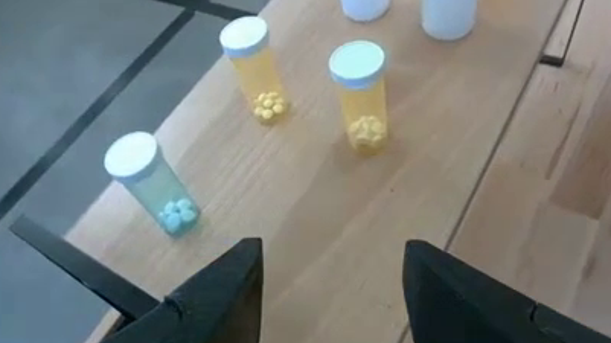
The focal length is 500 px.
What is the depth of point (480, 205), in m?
0.41
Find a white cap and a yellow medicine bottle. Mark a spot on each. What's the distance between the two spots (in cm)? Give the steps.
White cap: at (357, 61), depth ≈ 23.5 cm
Yellow medicine bottle: at (244, 37), depth ≈ 26.4 cm
Gap in the image plane ≈ 6.0 cm
Depth gap = 26.4 - 23.5 = 2.9 cm
Distance = √(gap in the image plane² + depth gap²) = √(6.0² + 2.9²) = 6.7 cm
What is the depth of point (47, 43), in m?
2.21
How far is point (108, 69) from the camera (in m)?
2.01
